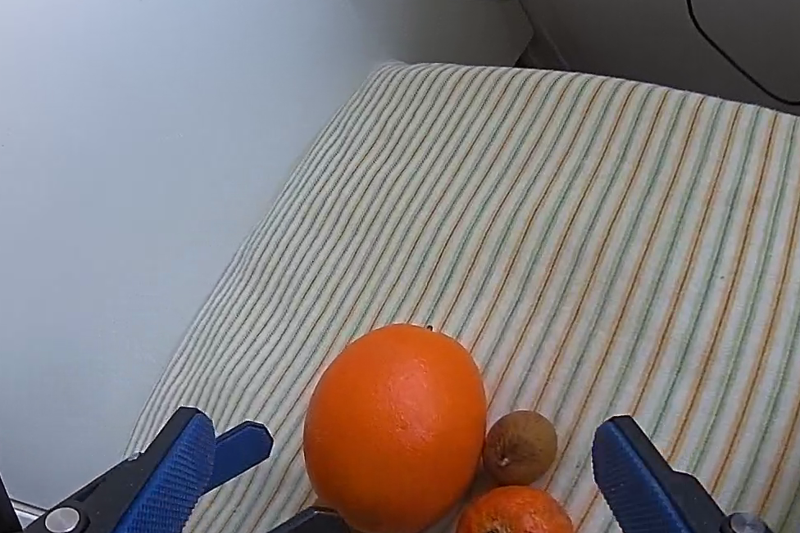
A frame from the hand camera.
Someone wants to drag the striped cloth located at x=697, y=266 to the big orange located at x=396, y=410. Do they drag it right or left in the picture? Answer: left
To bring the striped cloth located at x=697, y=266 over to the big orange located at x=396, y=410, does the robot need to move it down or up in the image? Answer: down
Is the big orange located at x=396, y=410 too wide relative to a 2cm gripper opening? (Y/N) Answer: Y
